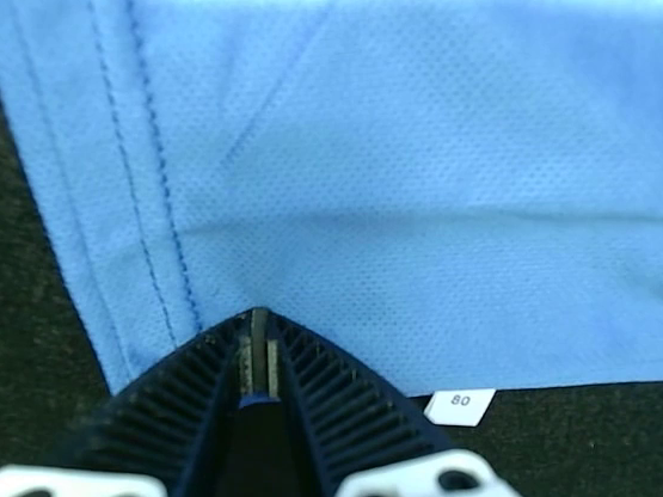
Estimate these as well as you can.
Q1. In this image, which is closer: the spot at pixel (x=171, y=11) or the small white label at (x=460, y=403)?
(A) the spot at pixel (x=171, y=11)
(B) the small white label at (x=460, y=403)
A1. (A)

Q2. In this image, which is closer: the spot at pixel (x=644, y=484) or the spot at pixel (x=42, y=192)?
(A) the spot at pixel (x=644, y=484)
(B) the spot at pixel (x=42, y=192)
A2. (B)

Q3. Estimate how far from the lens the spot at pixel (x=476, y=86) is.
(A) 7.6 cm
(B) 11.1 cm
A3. (B)

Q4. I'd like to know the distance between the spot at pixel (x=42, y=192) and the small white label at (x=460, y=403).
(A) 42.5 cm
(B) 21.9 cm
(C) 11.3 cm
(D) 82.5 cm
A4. (C)

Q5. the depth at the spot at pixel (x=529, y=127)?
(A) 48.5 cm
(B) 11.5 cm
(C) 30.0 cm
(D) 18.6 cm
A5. (B)

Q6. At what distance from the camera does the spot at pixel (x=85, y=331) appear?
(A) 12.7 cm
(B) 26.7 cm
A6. (A)

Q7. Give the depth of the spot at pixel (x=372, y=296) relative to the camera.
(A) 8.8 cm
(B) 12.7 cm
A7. (B)

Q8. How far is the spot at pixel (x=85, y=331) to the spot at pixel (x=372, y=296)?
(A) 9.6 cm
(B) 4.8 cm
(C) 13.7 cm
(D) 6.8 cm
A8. (D)

